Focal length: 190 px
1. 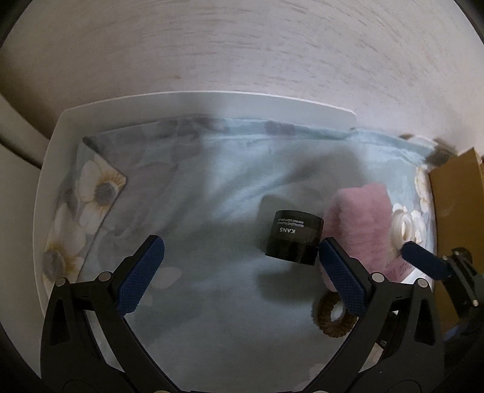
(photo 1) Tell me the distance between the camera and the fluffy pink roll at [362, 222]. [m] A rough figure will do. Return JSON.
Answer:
{"answer_m": 0.12}
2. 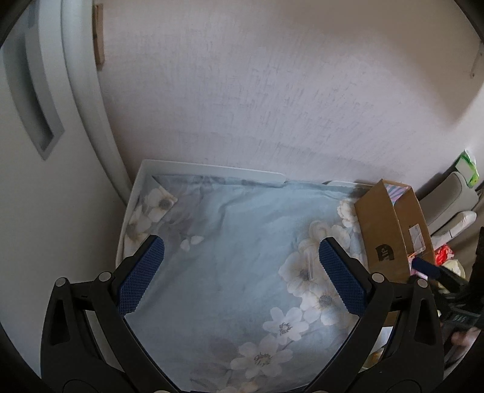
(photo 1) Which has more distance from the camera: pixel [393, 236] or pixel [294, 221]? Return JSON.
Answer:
{"answer": "pixel [393, 236]"}
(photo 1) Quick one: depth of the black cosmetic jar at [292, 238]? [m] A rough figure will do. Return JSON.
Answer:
{"answer_m": 0.12}
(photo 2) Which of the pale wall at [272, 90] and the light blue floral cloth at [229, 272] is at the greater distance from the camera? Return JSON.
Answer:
{"answer": "light blue floral cloth"}
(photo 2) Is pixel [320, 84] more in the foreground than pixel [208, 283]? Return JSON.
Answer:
{"answer": true}
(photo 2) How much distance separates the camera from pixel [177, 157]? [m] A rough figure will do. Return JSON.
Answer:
{"answer_m": 0.32}
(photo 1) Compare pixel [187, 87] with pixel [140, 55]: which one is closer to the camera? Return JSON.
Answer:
{"answer": "pixel [140, 55]"}
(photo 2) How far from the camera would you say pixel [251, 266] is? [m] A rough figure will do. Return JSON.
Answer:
{"answer_m": 0.29}
